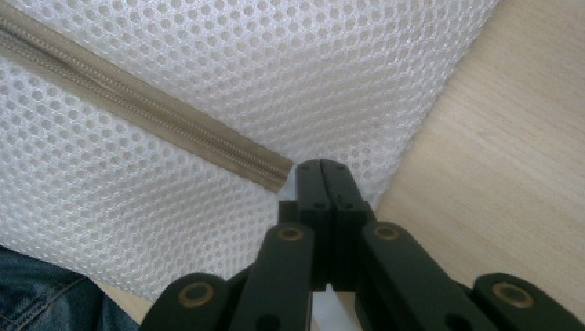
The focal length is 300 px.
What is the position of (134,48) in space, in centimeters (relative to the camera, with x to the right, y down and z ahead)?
(-5.2, -3.8, 9.8)

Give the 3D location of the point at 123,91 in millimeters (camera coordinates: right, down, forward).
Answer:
(-57, -25, 101)

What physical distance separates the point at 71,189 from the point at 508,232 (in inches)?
5.91

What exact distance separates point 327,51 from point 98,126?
8.2 cm

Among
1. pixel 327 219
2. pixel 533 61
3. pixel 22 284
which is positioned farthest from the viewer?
pixel 22 284

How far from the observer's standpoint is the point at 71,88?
99 mm

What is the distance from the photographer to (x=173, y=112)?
10.4 cm

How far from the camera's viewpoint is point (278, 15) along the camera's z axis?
0.099 metres

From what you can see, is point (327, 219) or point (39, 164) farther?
point (39, 164)

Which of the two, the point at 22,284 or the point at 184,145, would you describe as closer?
the point at 184,145

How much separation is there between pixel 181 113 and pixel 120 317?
7.59 inches

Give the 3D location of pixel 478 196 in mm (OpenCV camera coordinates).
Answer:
(63, 11, 101)

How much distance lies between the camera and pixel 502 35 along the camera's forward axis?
0.321ft

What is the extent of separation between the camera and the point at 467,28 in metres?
0.098

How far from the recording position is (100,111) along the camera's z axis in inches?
3.95

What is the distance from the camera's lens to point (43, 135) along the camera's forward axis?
3.93 inches

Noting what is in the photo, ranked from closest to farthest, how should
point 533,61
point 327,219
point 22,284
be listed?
point 327,219
point 533,61
point 22,284

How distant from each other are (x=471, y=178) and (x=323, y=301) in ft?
0.211

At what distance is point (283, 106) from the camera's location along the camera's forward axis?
0.343 ft

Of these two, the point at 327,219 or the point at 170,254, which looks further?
the point at 170,254

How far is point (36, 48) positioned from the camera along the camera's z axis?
0.097 metres

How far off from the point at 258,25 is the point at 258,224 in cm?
6.7

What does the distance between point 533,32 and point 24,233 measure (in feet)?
0.612
